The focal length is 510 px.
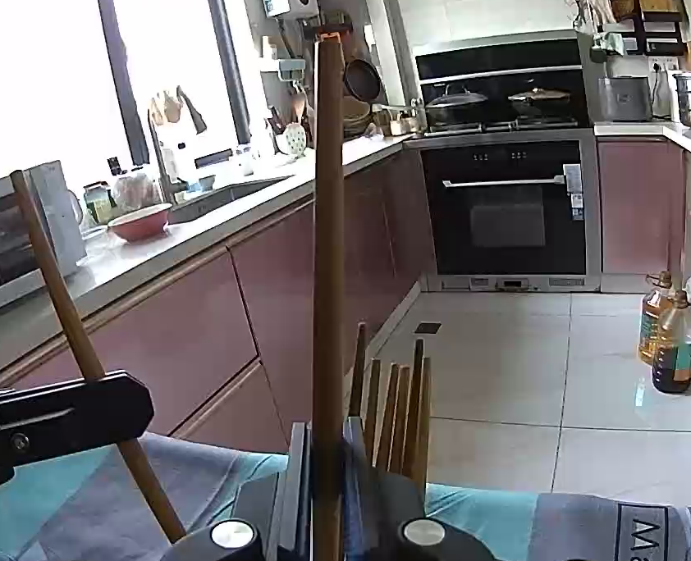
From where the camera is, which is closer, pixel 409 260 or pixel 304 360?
pixel 304 360

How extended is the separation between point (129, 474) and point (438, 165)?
199.4 centimetres

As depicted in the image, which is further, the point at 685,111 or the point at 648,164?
the point at 648,164

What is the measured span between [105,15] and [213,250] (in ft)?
3.700

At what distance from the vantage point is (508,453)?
1310mm

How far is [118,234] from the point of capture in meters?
1.104

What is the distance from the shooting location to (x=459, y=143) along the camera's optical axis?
82.70 inches

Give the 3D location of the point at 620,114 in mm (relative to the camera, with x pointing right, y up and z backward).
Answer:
(1183, 729, -1856)

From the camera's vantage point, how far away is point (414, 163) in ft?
7.278

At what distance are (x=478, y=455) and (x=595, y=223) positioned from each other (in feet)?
3.965

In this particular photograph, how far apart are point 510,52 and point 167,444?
7.782 feet

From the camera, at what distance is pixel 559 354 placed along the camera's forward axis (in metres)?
1.719

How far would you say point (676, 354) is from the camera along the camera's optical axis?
52.70 inches

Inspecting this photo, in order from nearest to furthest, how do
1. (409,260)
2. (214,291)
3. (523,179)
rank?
(214,291) → (523,179) → (409,260)

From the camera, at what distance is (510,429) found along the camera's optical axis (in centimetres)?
140.7

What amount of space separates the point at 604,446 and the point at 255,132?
74.77 inches

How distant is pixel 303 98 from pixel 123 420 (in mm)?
2370

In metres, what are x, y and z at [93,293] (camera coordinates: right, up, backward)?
(-0.426, -0.017, -0.781)

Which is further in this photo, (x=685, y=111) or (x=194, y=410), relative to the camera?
(x=685, y=111)

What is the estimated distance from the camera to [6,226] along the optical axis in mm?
769

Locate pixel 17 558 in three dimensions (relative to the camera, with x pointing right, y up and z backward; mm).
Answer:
(-277, -232, -310)

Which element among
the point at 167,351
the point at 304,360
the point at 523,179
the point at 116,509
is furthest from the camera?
the point at 523,179

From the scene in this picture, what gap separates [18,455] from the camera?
0.297 feet
